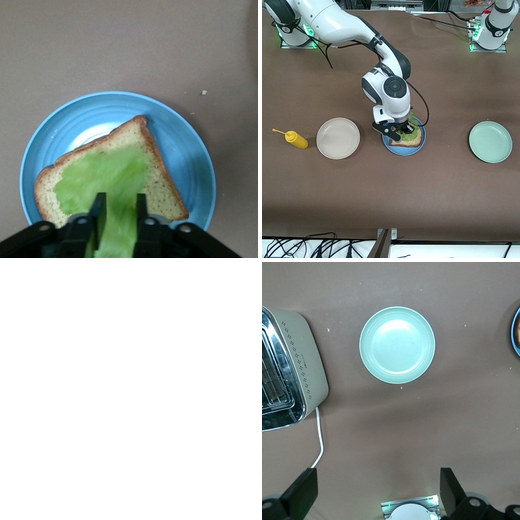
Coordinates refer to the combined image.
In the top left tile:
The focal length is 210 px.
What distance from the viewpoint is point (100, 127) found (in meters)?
0.225

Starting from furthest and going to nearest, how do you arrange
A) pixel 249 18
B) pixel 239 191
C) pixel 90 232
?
pixel 239 191 > pixel 249 18 > pixel 90 232

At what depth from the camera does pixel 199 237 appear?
0.101 meters

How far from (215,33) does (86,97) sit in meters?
0.144

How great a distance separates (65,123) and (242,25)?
0.205 m

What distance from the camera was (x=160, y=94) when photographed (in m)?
0.222

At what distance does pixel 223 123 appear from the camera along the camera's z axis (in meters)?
0.217

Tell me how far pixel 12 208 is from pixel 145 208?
7.99 inches

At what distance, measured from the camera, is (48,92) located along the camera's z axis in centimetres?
23.7

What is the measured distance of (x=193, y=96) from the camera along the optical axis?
0.716ft

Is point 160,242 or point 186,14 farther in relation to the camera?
point 186,14

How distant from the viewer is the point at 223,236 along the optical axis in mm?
229

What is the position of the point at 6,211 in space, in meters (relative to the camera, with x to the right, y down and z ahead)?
(-0.151, 0.102, 0.260)

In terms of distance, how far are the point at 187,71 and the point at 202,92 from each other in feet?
0.087

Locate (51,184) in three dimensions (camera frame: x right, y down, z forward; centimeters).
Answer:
(-8.0, 5.7, 21.8)

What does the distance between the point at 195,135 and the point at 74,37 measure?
16.4cm

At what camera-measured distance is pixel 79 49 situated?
0.228 meters

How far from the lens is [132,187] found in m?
0.199

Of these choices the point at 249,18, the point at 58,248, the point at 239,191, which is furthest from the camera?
the point at 239,191

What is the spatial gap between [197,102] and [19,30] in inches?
8.24

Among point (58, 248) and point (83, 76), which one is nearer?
point (58, 248)

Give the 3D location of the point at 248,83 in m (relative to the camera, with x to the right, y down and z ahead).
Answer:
(0.121, -0.046, 0.209)

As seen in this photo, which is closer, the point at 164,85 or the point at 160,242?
the point at 160,242
